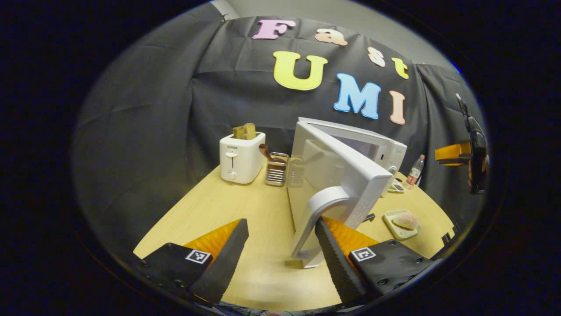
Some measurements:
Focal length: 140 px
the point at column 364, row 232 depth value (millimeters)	313
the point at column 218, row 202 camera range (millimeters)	387
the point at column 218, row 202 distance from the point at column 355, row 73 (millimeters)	1145
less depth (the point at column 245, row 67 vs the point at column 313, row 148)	point at column 313, row 148
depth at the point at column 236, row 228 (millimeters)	115
